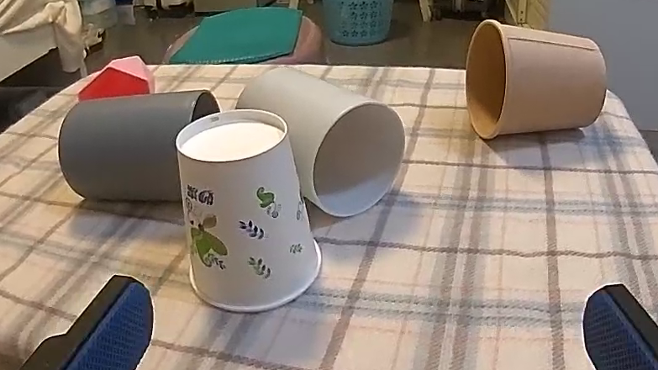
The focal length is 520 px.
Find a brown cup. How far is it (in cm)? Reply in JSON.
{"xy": [528, 81], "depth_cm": 34.4}
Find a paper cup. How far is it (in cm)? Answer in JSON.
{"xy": [247, 229], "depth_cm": 22.4}
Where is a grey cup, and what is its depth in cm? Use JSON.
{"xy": [117, 146], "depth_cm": 29.0}
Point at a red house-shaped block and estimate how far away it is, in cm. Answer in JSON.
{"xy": [126, 74], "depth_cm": 37.9}
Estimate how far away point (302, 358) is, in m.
0.213
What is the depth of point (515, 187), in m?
0.328
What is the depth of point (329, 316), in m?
0.237
